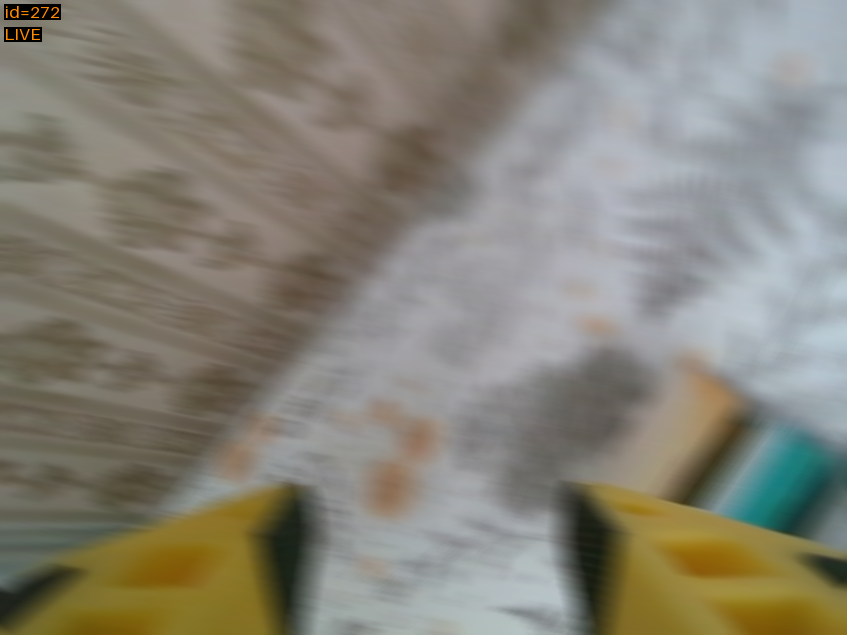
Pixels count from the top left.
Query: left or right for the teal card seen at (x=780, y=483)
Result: Right.
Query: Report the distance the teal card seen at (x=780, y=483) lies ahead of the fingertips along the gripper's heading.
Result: 7.9 cm.
